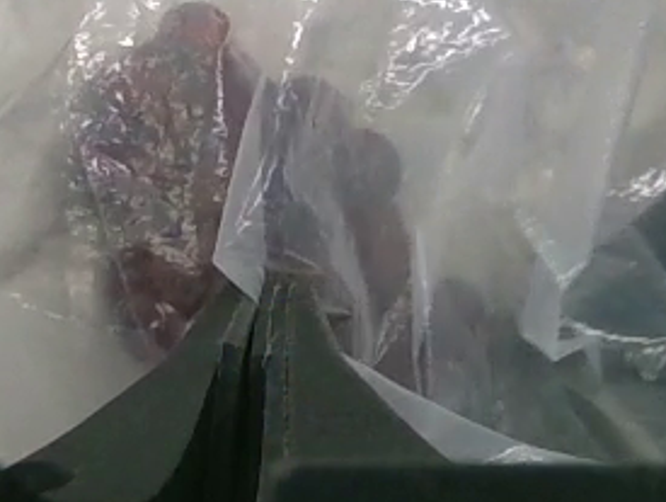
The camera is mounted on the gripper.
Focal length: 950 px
Depth of the surface at (342,418) from the viewer? (Unit: cm) Digits only.

9.0

From the camera, how far is the surface at (517,440)? (Unit: cm) Digits only.

21.1

Of the two, the surface at (1,348) and the surface at (294,304), which one is farther back?

surface at (1,348)

Is the surface at (8,202) farther from the camera than the surface at (289,360)?

yes

Depth estimate for the surface at (18,47), please. (Unit: cm) Digits only.

20.9

What is the Euclidean distance between the surface at (294,304) and the surface at (18,47)? (Unit: cm) Digits only.

11.7

What's the length of the vector from the surface at (289,360) to the surface at (517,440)? (Unit: cm) Digits only.

11.8

